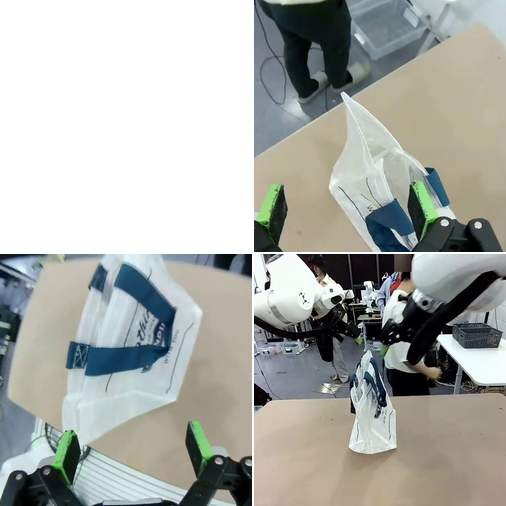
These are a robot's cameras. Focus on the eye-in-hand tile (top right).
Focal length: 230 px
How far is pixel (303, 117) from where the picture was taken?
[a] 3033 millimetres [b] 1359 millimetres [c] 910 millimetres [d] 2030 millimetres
b
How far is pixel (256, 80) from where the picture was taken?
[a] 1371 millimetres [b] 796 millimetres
a
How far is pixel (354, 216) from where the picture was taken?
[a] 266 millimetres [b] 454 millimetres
b
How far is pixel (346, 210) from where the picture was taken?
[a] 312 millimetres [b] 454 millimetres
b
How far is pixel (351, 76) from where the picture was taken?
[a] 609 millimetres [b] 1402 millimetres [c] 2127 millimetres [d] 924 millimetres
b
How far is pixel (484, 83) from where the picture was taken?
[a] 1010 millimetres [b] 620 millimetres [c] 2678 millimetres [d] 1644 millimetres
b
